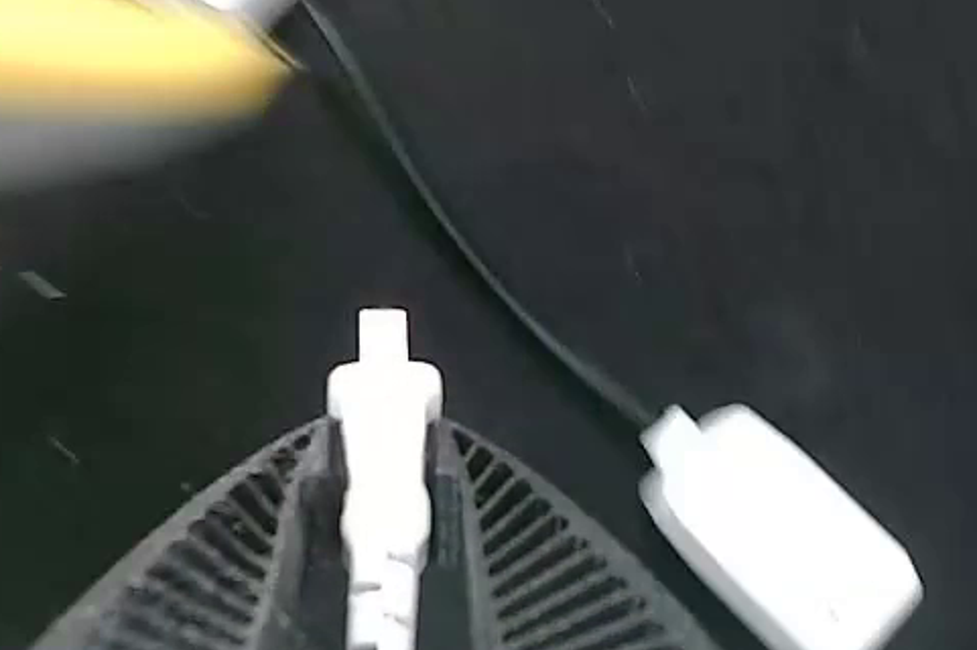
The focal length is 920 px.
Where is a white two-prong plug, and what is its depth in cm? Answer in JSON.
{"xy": [384, 504], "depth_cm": 11.8}
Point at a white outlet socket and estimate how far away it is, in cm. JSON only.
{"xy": [780, 533], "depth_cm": 18.7}
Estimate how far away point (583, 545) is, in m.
0.102
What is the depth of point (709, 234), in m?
0.222
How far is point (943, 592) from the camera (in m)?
0.207
